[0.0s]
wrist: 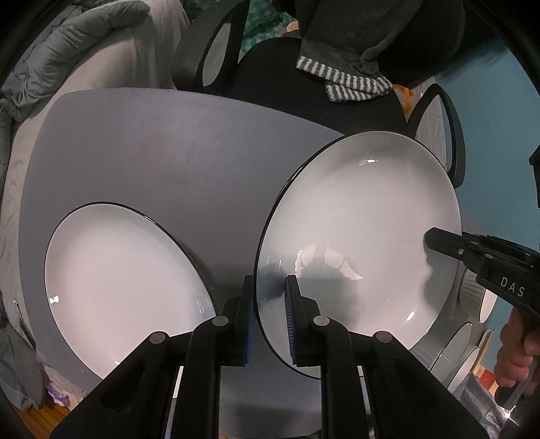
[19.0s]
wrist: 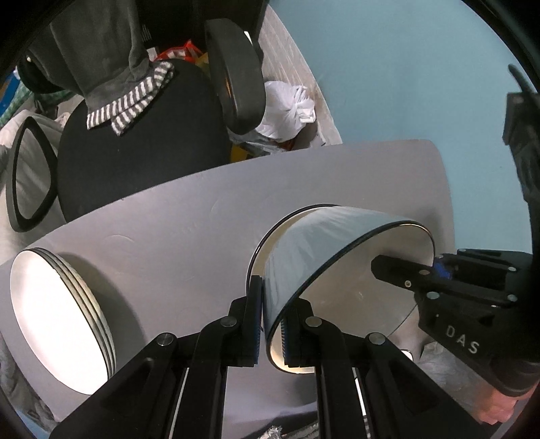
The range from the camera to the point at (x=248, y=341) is 7.1 cm.
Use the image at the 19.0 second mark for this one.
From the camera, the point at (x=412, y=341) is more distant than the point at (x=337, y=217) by 14.1 cm.
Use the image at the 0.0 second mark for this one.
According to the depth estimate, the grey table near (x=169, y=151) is 14.6 cm from the camera.
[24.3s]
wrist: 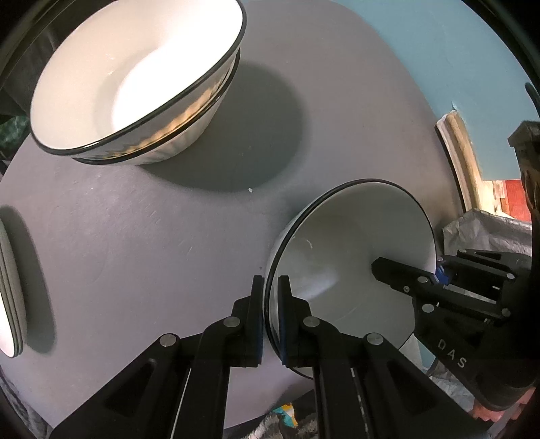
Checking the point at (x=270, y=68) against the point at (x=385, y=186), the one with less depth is the point at (x=385, y=186).
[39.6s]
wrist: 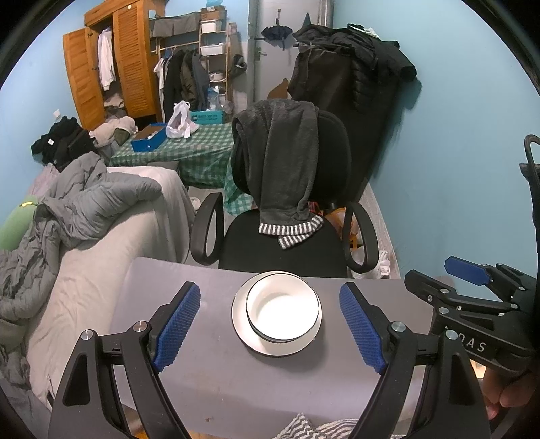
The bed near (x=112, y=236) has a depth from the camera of 76.3 cm.
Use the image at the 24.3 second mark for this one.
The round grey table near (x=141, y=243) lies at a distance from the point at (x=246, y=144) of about 9.9 cm.
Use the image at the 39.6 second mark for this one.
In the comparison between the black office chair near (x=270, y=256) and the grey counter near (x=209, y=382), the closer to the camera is the grey counter.
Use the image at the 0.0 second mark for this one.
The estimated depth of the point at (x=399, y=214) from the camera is 13.8 cm.
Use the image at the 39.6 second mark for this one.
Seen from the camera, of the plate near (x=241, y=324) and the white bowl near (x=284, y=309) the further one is the plate.
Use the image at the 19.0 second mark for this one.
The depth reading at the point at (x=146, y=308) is 16.6 cm.
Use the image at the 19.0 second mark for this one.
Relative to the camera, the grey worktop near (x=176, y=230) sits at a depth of 17.2 cm.
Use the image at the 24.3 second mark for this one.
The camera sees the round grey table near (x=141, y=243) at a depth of 12.2 cm.
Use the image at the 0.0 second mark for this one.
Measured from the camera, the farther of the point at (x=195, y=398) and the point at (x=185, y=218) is the point at (x=185, y=218).
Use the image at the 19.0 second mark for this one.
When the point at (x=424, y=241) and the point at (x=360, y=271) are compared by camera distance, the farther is the point at (x=360, y=271).
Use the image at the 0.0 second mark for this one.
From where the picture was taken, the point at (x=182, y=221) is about 15.1 cm away.
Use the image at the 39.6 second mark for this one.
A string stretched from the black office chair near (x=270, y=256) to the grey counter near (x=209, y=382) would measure 49.4 cm.
